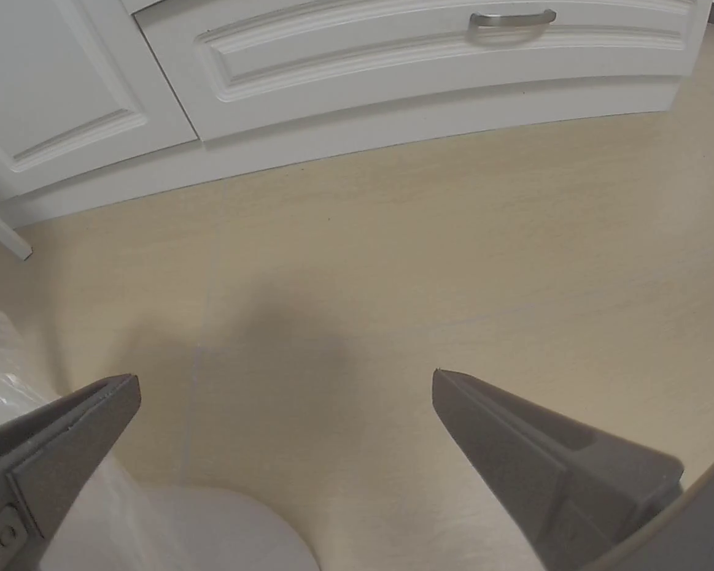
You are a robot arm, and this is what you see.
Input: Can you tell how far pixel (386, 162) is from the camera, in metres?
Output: It's 0.408 m away.
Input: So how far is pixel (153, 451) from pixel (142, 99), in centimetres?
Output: The distance is about 39.5 cm.
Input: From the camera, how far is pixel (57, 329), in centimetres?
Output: Pixel (57, 329) sits about 32.2 cm away.
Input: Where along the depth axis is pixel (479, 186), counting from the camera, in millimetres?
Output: 376 mm.
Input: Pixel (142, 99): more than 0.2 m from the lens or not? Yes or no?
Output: yes
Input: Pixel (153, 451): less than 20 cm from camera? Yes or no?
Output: no
